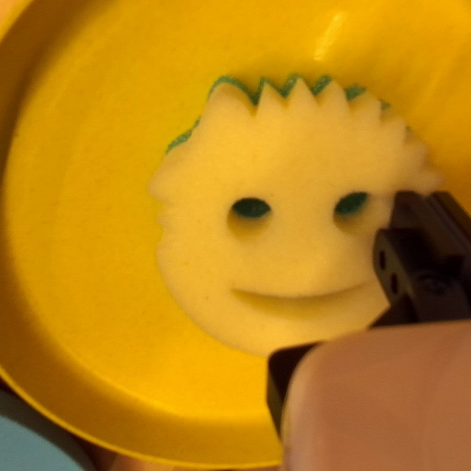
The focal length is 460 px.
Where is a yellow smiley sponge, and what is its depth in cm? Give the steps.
Pixel: (278, 180)
Edges: (224, 344), (338, 84)
Apparent size = sqrt((338 - 224)^2 + (344 - 84)^2) = 284 px
True size: about 9.9 cm
Distance = focal length * true size / apparent size = 460 * 9.9 / 284 = 16.0 cm
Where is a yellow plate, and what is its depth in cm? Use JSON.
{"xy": [97, 71], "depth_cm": 16.2}
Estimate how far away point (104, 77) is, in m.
0.163
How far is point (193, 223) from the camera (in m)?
0.153
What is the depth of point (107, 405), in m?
0.230
